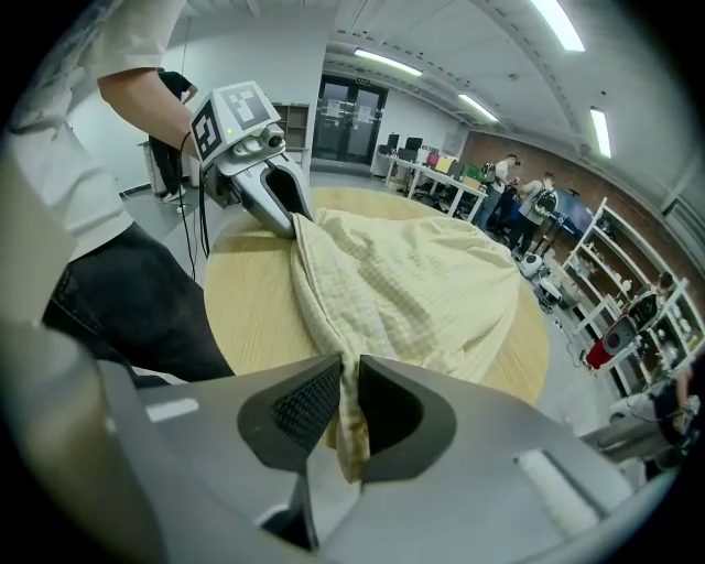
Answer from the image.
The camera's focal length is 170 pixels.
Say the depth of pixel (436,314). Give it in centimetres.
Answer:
I'd say 14.1 cm.
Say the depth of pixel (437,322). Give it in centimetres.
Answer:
I'd say 13.6 cm.
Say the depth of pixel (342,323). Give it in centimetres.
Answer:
I'd say 12.7 cm.
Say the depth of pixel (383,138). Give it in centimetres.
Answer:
I'd say 391.6 cm.
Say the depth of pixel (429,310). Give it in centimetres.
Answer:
I'd say 14.0 cm.
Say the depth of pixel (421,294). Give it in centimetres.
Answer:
I'd say 15.0 cm.
